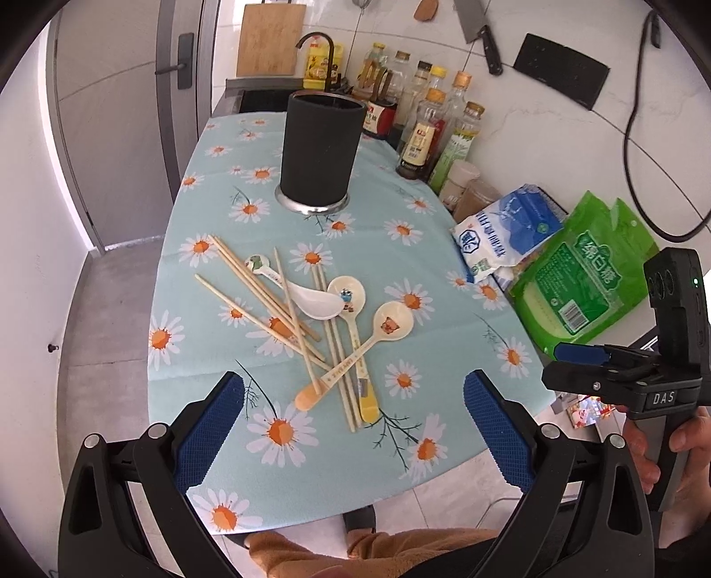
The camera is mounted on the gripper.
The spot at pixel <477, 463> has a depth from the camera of 1020 millimetres.
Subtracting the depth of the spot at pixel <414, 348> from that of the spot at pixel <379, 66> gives 261 millimetres.
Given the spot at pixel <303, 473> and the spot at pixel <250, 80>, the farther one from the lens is the spot at pixel <250, 80>.
